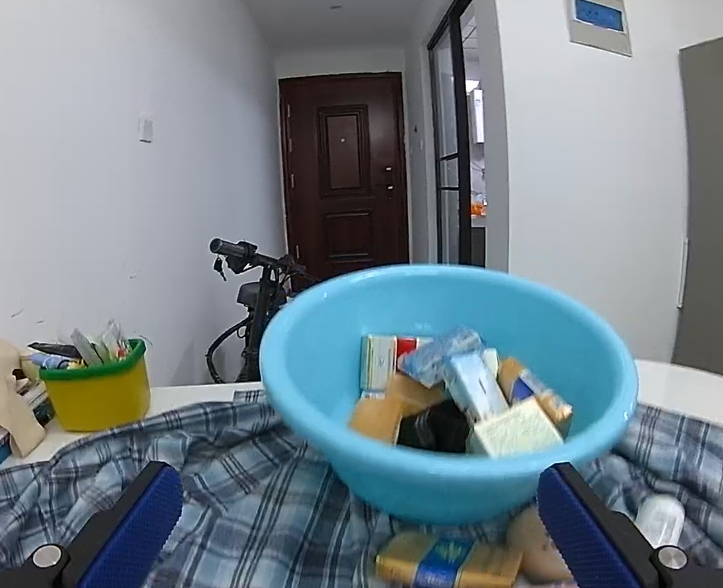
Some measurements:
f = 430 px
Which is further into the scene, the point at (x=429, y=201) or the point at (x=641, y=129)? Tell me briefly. The point at (x=429, y=201) is farther.
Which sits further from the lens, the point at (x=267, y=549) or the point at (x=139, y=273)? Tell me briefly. It would be the point at (x=139, y=273).
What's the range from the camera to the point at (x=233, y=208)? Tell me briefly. Looks like 2.33 meters.
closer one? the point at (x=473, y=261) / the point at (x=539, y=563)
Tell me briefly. That's the point at (x=539, y=563).
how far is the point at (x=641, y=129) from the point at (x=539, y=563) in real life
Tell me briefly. About 1.88 meters, straight-line.
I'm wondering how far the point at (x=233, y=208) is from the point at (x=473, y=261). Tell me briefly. About 1.54 meters apart.
